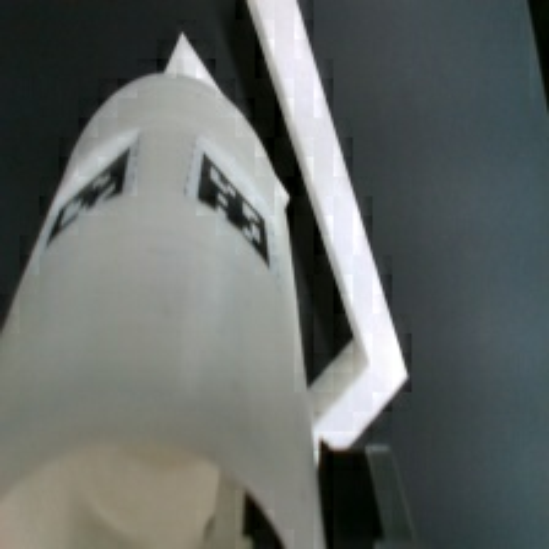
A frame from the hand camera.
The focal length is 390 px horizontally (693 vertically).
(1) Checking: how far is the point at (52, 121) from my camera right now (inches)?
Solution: 9.1 inches.
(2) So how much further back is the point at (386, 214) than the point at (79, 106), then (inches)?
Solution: 1.4 inches.
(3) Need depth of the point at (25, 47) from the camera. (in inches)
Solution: 8.8 inches.
